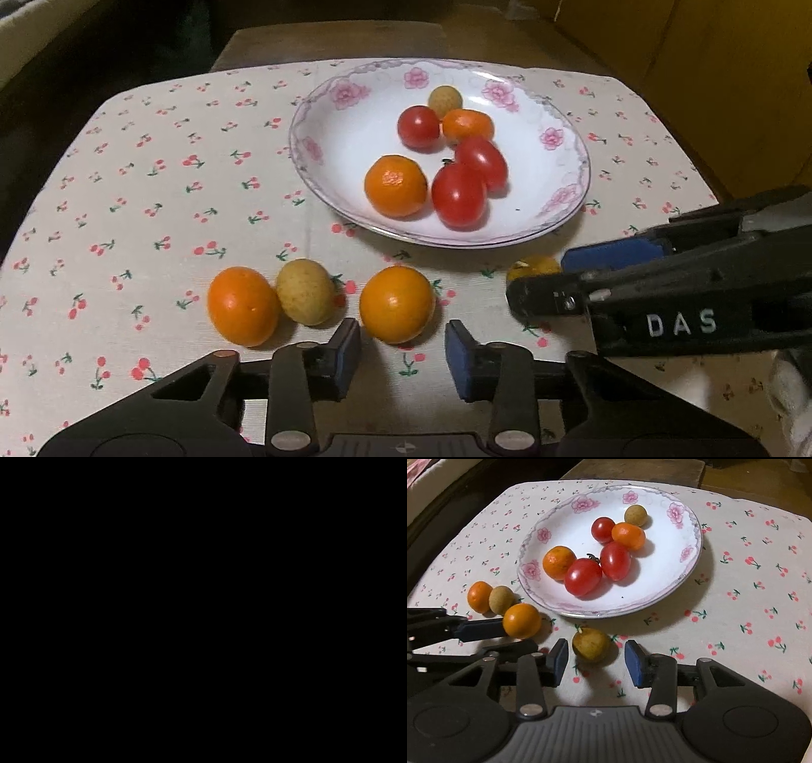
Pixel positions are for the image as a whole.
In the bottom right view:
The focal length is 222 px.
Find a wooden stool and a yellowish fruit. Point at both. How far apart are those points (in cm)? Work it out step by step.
Wooden stool: pixel (635, 466), depth ≈ 37.6 cm
Yellowish fruit: pixel (591, 644), depth ≈ 16.0 cm
Difference in the image plane ≈ 29.8 cm
Depth difference = 37.6 - 16.0 = 21.6 cm
Straight-line distance = sqrt(difference in the image plane^2 + depth difference^2) = sqrt(29.8^2 + 21.6^2) = 36.8 cm
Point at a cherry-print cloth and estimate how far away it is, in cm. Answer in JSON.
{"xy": [757, 595], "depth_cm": 16.3}
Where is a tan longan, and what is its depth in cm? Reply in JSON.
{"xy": [501, 599], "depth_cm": 21.1}
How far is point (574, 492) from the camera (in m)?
0.337
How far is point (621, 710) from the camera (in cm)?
5.8
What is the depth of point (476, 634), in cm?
17.5
